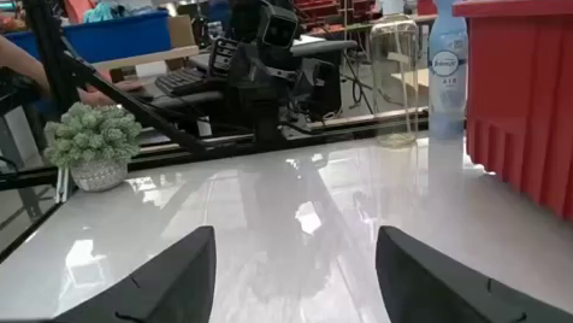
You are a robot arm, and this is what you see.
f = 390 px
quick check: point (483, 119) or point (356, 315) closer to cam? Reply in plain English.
The nearer to the camera, of point (483, 119) and point (356, 315), is point (356, 315).
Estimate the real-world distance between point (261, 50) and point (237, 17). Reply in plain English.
The 3D distance between point (261, 50) and point (237, 17) comes to 3.5 inches.
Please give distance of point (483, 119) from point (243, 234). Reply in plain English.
The straight-line distance between point (483, 119) and point (243, 234) is 13.6 inches.
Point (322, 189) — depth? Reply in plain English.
As far as I can tell, point (322, 189) is 21.4 inches from the camera.
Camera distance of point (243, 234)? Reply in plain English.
Relative to the camera, point (243, 234) sits at a depth of 17.7 inches.
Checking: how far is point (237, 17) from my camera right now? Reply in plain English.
Point (237, 17) has a depth from the camera of 23.8 inches.
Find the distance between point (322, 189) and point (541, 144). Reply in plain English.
The estimated distance from point (541, 144) to point (322, 189) is 10.0 inches.
